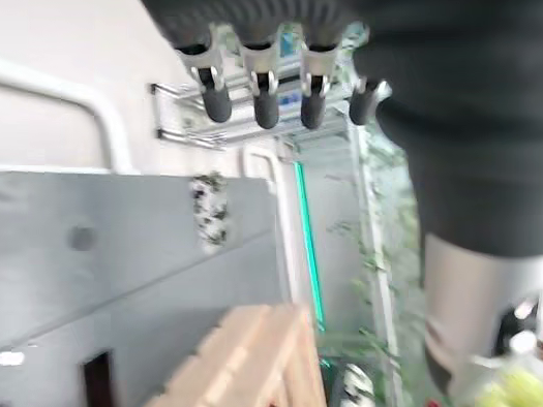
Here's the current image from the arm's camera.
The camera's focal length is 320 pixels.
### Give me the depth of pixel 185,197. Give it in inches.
Its depth is about 20.5 inches.

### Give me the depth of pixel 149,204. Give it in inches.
Its depth is about 17.3 inches.

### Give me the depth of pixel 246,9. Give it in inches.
Its depth is about 3.0 inches.

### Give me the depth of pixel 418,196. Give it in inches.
Its depth is about 2.9 inches.

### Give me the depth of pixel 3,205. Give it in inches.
Its depth is about 11.1 inches.

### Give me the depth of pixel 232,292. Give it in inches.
Its depth is about 23.0 inches.

